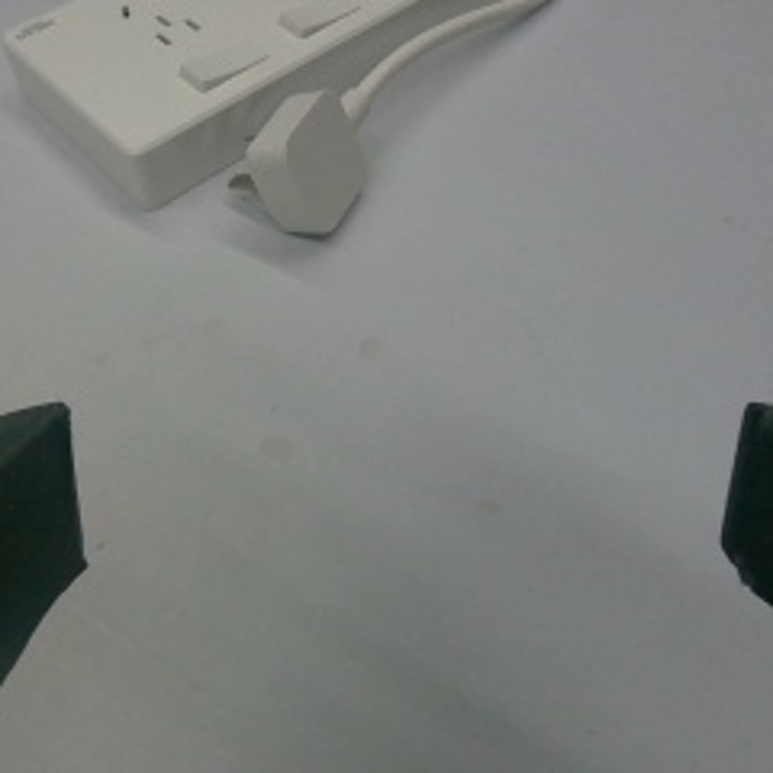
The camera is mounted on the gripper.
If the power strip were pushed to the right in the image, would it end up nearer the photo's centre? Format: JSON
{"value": "yes"}
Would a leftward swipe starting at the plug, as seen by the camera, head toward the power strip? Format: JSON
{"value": "yes"}
